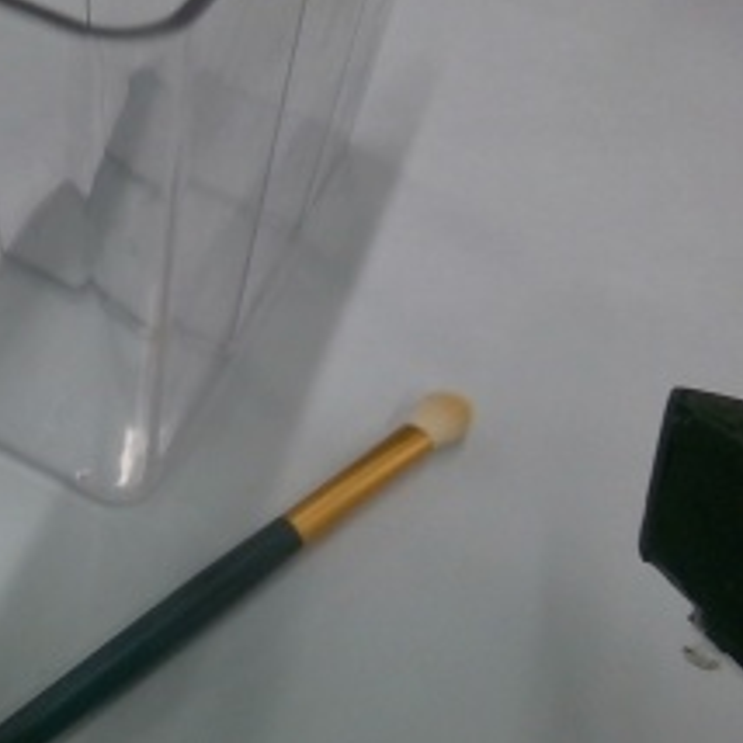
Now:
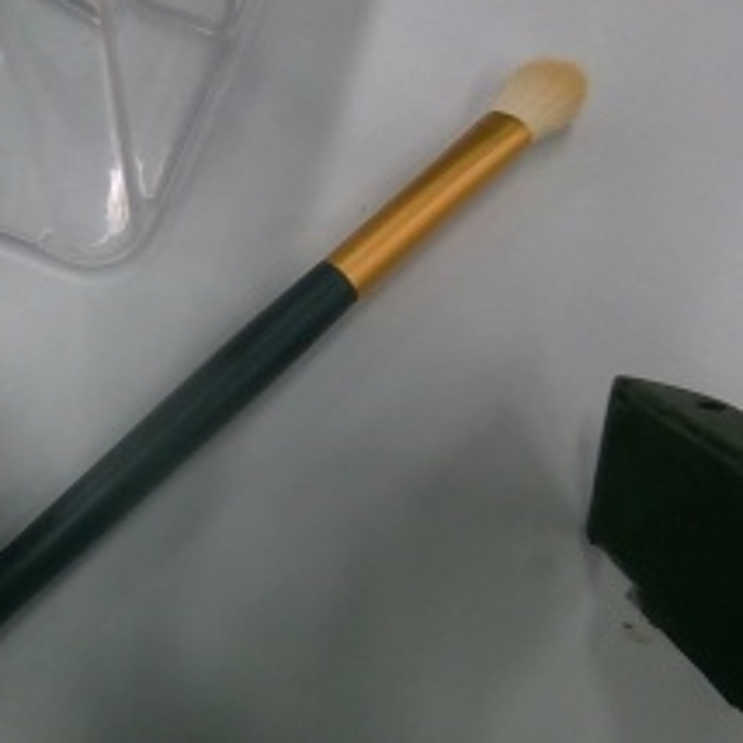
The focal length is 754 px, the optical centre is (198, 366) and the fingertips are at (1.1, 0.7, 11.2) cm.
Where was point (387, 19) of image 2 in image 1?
[338, 352]
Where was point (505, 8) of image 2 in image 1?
[419, 353]
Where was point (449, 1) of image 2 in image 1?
[382, 345]
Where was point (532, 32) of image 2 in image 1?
[438, 372]
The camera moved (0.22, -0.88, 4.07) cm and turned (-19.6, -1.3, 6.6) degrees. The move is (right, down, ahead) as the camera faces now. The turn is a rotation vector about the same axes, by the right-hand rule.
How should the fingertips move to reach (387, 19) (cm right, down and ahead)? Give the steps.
Same point in image 1: (338, 352)
Lens distortion: too large to triangulate
Depth by eye ≈ 11.8 cm
Right of the camera = (x − centre x) × depth / focal length = (387 − 198) × 11.8 / 754 = 3.0 cm
Down from the camera = (y − centre y) × depth / focal length = (19 − 366) × 11.8 / 754 = -5.4 cm
Offset = (right, down, depth) − fingertips = (3.0, -5.4, 11.8) − (1.1, 0.7, 11.2) = (1.9, -6.1, 0.6) cm
Between the fingers? no
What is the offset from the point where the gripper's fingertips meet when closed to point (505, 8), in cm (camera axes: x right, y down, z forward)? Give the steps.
Same point in image 1: (419, 353)
Lens distortion: small
Corrected for the turn = (419, 353) rotated by (19.6, 1.3, -6.6) degrees = (436, 53)
Disparity in x = 436 − 505 = -69 px
Pixels from centre = 436 − 198 = 238 px
Depth = (focal length × move right − pixels from centre × move ahead) / disparity = (754 × 0.22 − 238 × 4.07) / (-69) = (165.88 − 968.66) / (-69) = -802.78 / (-69) = 11.6 cm
Right of the camera = (x − centre x) × depth / focal length = (505 − 198) × 11.6 / 754 = 4.7 cm
Down from the camera = (y − centre y) × depth / focal length = (8 − 366) × 11.6 / 754 = -5.5 cm
Offset = (right, down, depth) − fingertips = (4.7, -5.5, 11.6) − (1.1, 0.7, 11.2) = (3.6, -6.2, 0.4) cm
Between the fingers? no
